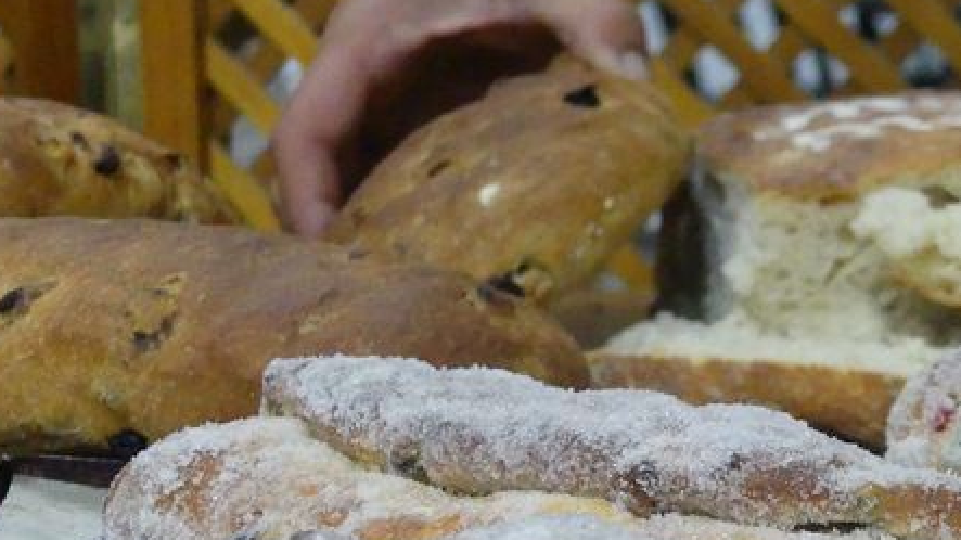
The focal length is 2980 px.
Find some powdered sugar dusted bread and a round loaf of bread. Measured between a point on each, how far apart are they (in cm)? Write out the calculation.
Powdered sugar dusted bread: pixel (634, 456), depth ~ 83.5 cm
Round loaf of bread: pixel (523, 183), depth ~ 113.3 cm
Offset across the image ~ 9.5 cm
Depth offset = 113.3 - 83.5 = 29.8 cm
Total distance = sqrt(offset across the image**2 + depth offset**2) = sqrt(9.5**2 + 29.8**2) = 31.3 cm
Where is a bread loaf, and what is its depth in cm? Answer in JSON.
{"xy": [849, 261], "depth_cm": 122.4}
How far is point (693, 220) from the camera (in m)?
1.283
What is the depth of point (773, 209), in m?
1.227
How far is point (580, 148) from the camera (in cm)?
114.5
